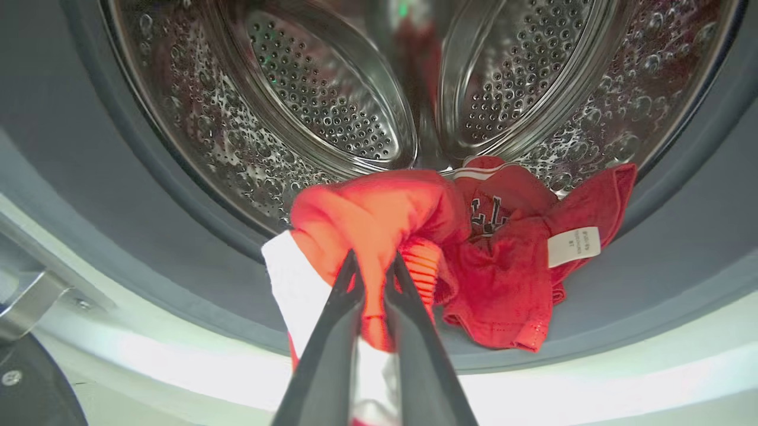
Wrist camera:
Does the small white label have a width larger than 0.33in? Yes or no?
yes
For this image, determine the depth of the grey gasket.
about 5.1in
